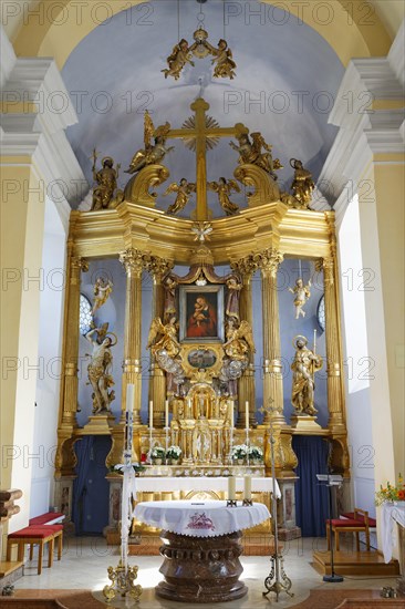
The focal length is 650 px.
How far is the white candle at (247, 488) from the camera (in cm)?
665.2
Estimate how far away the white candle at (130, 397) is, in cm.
619.3
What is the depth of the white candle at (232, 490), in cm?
668.9
